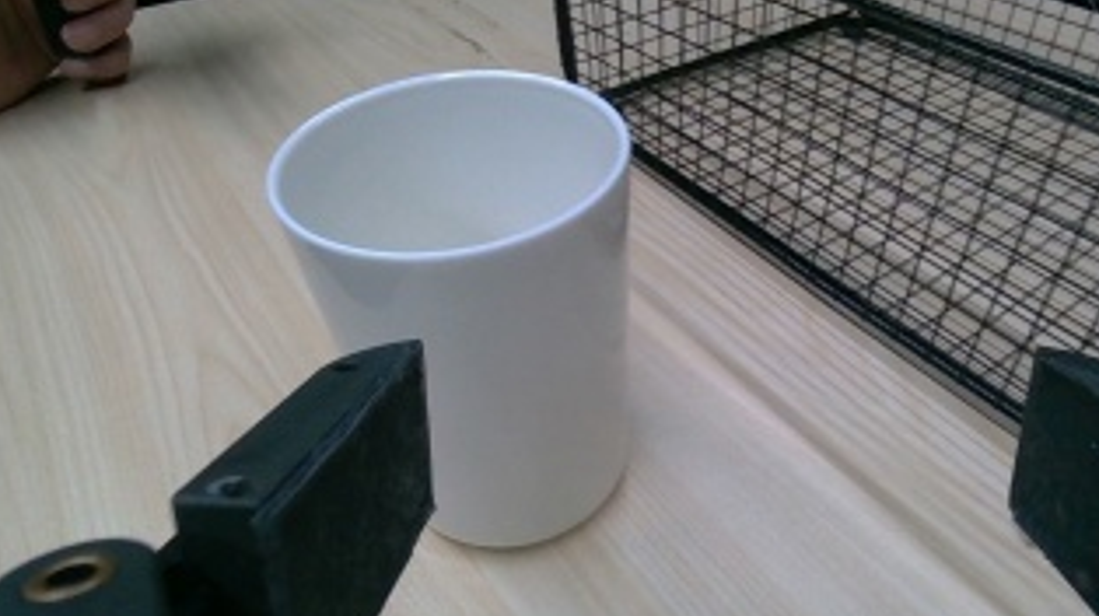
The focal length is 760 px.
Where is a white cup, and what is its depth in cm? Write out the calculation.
Location: (449, 180)
Edges: (448, 75), (448, 533)
Span in pixels = 533 - 75 = 458 px
Physical span ~ 11.4 cm
Distance = focal length * physical span / span in pixels = 760 * 11.4 / 458 = 18.9 cm
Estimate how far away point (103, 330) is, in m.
0.266
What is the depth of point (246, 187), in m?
0.333
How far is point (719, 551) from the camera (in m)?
0.203
